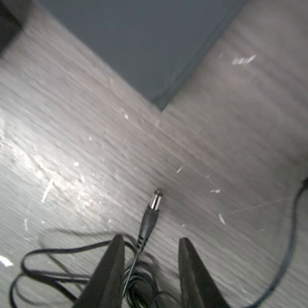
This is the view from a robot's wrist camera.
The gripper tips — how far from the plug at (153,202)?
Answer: About 3.1 centimetres straight-line.
